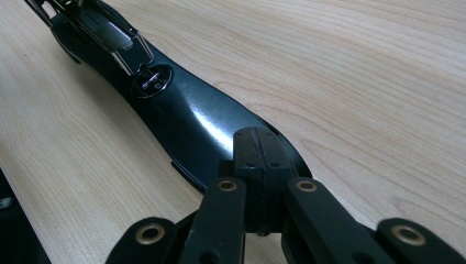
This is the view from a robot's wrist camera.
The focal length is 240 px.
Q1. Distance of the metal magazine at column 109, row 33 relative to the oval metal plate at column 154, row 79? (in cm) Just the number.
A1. 3

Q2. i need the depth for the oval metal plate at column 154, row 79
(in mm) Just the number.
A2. 147

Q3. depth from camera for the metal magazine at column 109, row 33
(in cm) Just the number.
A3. 13

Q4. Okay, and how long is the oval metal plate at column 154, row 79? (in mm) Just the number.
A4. 27

